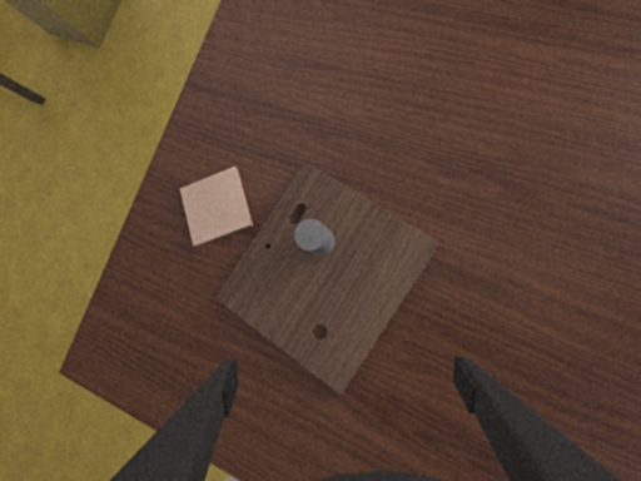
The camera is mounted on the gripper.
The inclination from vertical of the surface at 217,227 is 90 degrees.
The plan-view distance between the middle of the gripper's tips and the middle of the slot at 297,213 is 11.4 cm.
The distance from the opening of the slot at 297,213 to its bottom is 0.6 cm.
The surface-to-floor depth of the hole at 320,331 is 0.5 cm.
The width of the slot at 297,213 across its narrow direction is 0.8 cm.
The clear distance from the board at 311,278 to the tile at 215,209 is 1.1 cm.
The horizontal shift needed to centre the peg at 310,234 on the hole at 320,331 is 6.6 cm.
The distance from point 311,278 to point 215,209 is 9.9 cm.
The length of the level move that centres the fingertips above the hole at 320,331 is 4.3 cm.
